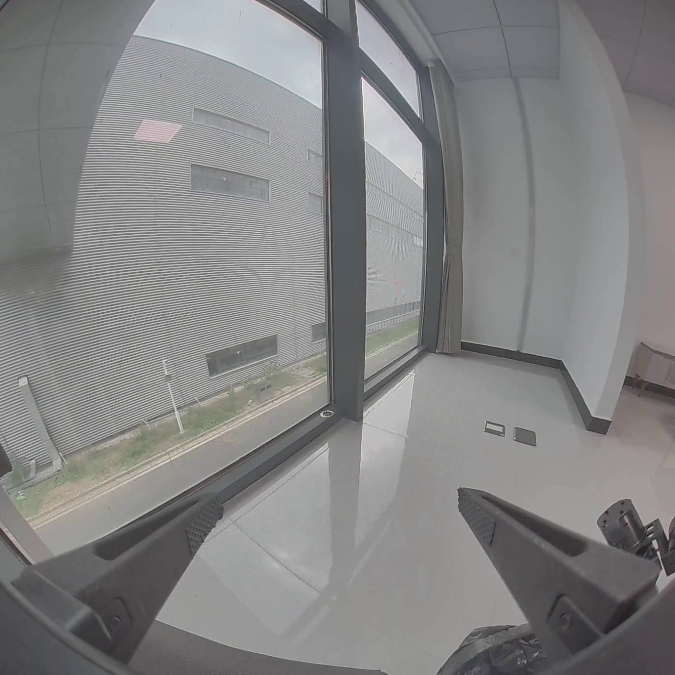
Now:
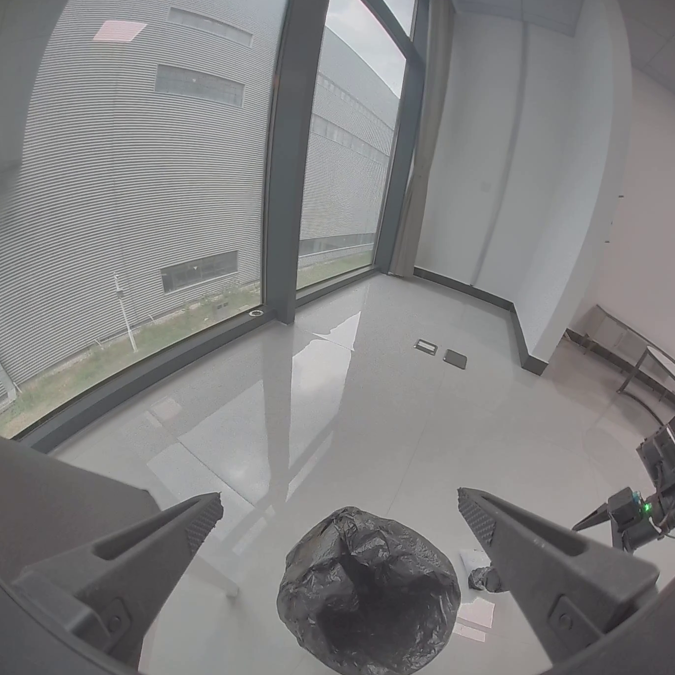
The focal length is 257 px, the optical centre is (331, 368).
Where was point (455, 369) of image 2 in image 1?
[527, 447]
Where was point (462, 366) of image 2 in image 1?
[532, 442]
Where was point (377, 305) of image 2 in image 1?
[434, 387]
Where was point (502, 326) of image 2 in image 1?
[556, 387]
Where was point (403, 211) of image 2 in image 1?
[442, 289]
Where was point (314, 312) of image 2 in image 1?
[378, 405]
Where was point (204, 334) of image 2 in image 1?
[279, 438]
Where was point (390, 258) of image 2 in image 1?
[436, 337]
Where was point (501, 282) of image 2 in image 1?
[546, 342]
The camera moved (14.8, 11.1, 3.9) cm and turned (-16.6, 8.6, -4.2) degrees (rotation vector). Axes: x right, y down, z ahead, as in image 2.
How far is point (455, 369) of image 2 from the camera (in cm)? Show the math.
Match in image 1: (527, 447)
Lens distortion: too large to triangulate
Estimated depth ≈ 121.2 cm
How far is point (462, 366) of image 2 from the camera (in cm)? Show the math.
Match in image 1: (532, 442)
Lens distortion: too large to triangulate
Estimated depth ≈ 123.7 cm
